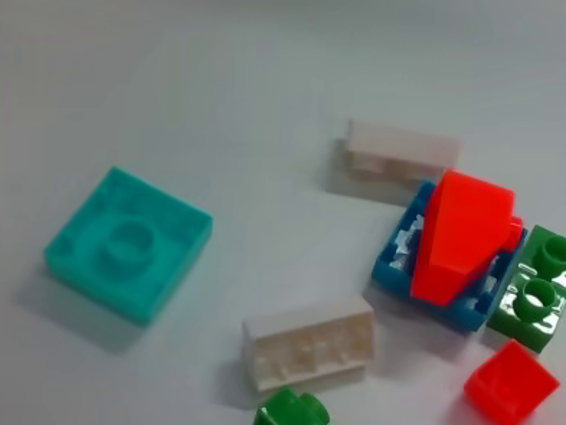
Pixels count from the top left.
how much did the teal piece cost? Can't tell from a photo.
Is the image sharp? No, it's fairly soft and blurry, especially on the pale bricks.
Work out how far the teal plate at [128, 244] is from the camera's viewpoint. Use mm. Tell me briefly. Approximately 226mm.
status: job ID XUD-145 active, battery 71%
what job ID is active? The active job ID is XUD-145.
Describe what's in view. Several plastic toy bricks are scattered on a plain pale surface. A square teal piece sits alone on the left, with two whitish bricks nearer the middle. On the right, a red tapered piece rests on a blue brick, with green and red pieces close by.
